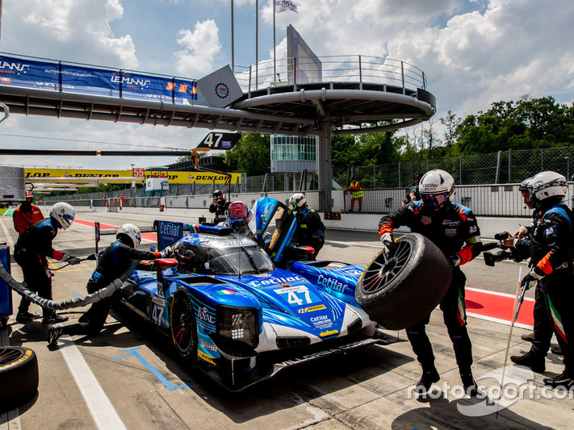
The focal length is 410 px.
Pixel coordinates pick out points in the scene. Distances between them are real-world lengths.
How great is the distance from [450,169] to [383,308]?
14.8 meters

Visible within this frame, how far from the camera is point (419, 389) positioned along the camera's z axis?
139 inches

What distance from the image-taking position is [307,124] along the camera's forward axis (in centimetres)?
2134

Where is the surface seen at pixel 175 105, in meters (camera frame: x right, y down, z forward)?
(-4.65, -4.58, 16.88)

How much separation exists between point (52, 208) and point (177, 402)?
4071 mm

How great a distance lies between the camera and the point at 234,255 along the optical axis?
510 centimetres

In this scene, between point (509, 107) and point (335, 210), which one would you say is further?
point (509, 107)

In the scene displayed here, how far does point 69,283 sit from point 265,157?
217ft

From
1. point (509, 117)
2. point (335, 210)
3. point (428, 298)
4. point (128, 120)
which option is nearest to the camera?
point (428, 298)

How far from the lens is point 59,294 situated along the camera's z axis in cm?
756

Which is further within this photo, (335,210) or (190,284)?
(335,210)

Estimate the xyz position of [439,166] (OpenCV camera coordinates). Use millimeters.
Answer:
(6112, -1944, 16489)

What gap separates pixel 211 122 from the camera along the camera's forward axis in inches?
748

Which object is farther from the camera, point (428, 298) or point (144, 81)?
point (144, 81)

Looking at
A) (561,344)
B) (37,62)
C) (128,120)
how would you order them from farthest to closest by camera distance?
(128,120) > (37,62) > (561,344)

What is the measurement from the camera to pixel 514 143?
153 ft

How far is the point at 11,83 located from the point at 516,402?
16780 millimetres

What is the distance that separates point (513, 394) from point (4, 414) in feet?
14.0

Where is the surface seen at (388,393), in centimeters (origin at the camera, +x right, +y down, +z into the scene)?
(88, 155, 357)

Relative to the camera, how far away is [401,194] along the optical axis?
59.0 feet

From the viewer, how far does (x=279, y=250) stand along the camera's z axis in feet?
21.6

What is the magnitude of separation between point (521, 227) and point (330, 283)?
2.17 m

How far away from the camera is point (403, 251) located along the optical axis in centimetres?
337
